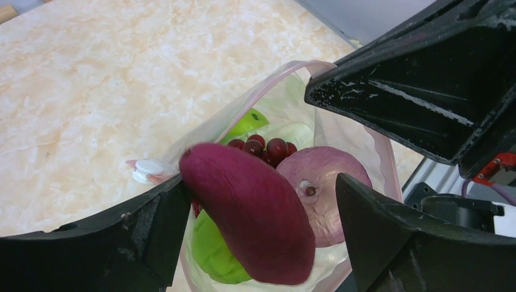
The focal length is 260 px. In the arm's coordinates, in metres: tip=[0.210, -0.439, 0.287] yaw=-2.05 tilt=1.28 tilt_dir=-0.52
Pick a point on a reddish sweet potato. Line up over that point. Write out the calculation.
Reddish sweet potato: pixel (244, 194)
Where the gripper would land: (262, 180)
Gap right in the image ≈ -0.012 m
Gap up in the image ≈ -0.014 m
Image right, in the arm's axes = (cos(yaw), sin(yaw)) = (cos(-2.05), sin(-2.05)) = (-0.461, -0.887)
Image up, in the arm's axes = (-sin(yaw), cos(yaw)) = (0.887, -0.461)
Move = gap right · image right + gap up · image up = -0.012 · (-0.461, -0.887) + (-0.014) · (0.887, -0.461) = (-0.007, 0.017) m
Target = tip + move = (0.210, -0.439) + (-0.007, 0.017) = (0.203, -0.422) m
Length of the move = √((-0.007)² + 0.017²) = 0.018 m
Already lined up (within 0.02 m)? 0.018 < 0.02, so yes
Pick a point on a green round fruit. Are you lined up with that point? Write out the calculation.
Green round fruit: pixel (213, 258)
Where the gripper would land: (262, 180)
Gap right in the image ≈ -0.026 m
Gap up in the image ≈ -0.041 m
Image right, in the arm's axes = (cos(yaw), sin(yaw)) = (cos(-2.05), sin(-2.05)) = (-0.461, -0.887)
Image up, in the arm's axes = (-sin(yaw), cos(yaw)) = (0.887, -0.461)
Move = gap right · image right + gap up · image up = -0.026 · (-0.461, -0.887) + (-0.041) · (0.887, -0.461) = (-0.024, 0.042) m
Target = tip + move = (0.210, -0.439) + (-0.024, 0.042) = (0.186, -0.397) m
Length of the move = √((-0.024)² + 0.042²) = 0.048 m
Lined up (within 0.02 m)? 0.048 ≥ 0.02, so no
